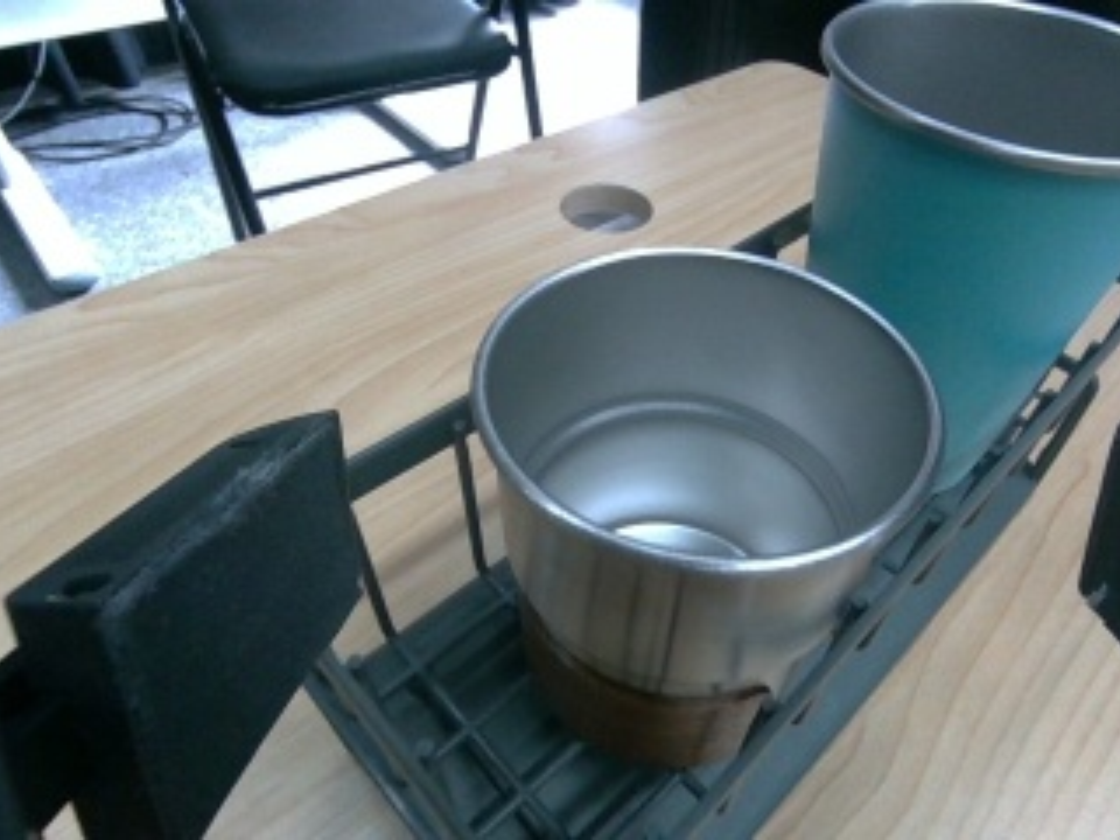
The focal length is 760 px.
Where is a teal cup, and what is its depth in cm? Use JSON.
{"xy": [1027, 127], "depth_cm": 19.6}
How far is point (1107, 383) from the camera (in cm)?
33.5
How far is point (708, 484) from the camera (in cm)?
18.0
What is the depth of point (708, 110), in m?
0.499
